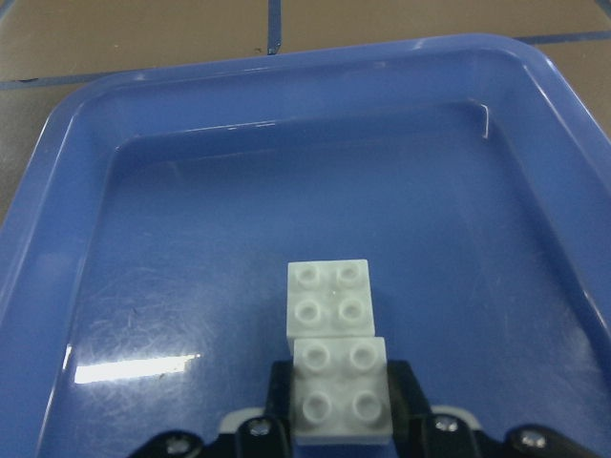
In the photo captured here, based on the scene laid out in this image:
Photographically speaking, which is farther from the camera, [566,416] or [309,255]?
[309,255]

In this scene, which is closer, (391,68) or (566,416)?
(566,416)

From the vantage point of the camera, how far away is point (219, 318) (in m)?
0.187

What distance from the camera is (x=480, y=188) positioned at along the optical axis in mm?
219

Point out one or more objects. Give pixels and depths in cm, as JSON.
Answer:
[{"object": "blocks", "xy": [334, 352], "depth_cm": 15.2}]

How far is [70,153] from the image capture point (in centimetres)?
22.8

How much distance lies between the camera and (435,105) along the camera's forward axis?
0.259 m

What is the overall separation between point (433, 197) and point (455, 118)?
6.2cm

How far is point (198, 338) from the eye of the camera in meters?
0.182

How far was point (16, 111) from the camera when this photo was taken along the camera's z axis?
290 mm

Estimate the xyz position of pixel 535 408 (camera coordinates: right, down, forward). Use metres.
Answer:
(0.081, 0.064, 0.157)

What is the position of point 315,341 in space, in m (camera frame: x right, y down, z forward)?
(0.003, 0.039, 0.154)

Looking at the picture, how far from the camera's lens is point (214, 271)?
0.202 meters

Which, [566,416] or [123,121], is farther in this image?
[123,121]

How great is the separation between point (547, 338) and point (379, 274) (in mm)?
69

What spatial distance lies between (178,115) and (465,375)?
0.201m

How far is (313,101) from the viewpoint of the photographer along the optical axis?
25.6 cm

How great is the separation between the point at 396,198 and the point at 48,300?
0.539 feet
